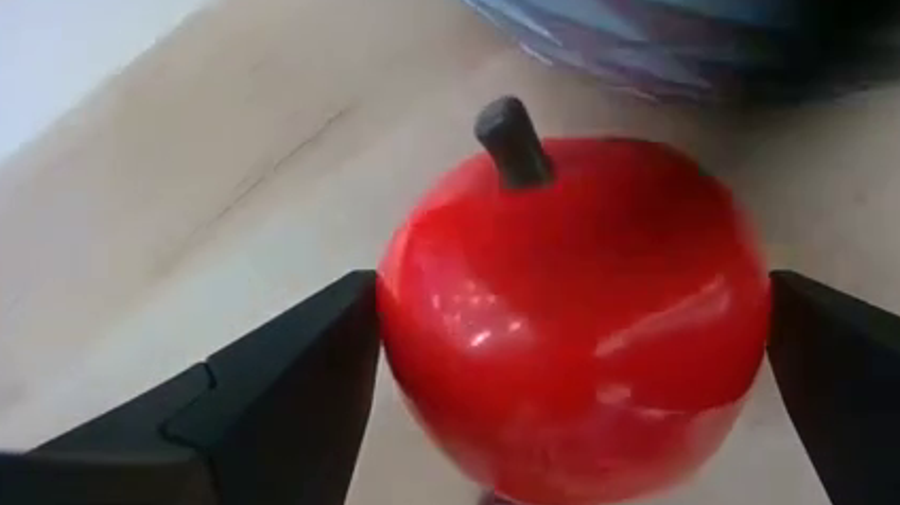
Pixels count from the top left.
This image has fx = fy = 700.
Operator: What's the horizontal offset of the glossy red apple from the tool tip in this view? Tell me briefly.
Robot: 0.5 cm to the left.
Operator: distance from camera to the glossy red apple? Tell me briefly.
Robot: That's 8.6 cm.
